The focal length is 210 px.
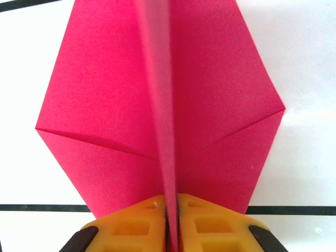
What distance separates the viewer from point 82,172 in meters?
0.09

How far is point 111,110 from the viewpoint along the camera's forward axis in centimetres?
8.7

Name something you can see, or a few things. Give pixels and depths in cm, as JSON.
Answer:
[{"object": "wings", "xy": [100, 120], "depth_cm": 8.8}]

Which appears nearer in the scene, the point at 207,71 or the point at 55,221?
the point at 207,71

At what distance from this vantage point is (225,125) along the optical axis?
3.27 inches

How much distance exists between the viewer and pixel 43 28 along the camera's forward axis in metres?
0.10

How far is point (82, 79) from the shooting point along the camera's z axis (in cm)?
8.8

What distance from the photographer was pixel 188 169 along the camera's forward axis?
0.09 metres

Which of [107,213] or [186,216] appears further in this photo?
[107,213]

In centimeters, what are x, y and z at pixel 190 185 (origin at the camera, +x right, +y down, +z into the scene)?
(1.0, 2.5, 8.9)

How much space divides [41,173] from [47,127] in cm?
2.9

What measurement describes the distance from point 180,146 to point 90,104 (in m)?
0.04

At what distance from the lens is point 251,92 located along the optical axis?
3.17 inches

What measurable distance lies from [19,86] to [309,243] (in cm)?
15.1

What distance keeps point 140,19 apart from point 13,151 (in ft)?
0.30

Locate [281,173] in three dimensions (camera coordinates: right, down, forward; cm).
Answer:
(4.7, 1.9, 8.5)

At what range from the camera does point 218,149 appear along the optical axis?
0.279 ft
